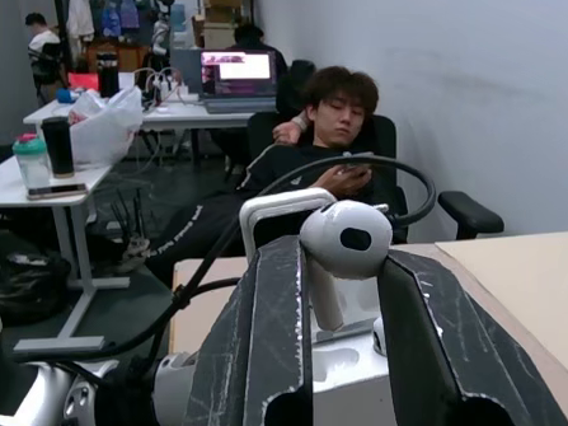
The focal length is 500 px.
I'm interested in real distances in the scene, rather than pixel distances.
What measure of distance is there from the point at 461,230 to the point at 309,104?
0.739 meters

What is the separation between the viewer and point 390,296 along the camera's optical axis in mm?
89

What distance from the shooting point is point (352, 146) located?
59.79 inches

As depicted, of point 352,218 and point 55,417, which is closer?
point 352,218

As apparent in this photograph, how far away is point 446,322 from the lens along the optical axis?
0.224ft

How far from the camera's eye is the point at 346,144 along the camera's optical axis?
1492mm

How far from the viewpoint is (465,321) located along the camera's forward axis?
0.225 ft

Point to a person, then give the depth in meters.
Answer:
[325, 146], 1.501 meters

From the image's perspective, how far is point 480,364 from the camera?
6.2cm

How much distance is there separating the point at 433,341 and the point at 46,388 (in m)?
0.305

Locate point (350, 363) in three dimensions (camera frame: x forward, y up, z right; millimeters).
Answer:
(177, -53, 24)

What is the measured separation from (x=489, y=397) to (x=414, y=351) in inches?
0.60

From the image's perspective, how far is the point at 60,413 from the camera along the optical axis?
0.302 meters

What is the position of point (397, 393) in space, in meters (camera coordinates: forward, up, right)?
(0.084, -0.031, 0.019)

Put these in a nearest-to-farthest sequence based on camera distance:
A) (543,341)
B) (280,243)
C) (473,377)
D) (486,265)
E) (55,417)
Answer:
1. (473,377)
2. (280,243)
3. (55,417)
4. (543,341)
5. (486,265)

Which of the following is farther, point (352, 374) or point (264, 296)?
point (352, 374)

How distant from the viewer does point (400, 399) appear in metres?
0.080

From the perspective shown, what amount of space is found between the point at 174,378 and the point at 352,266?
0.229 metres
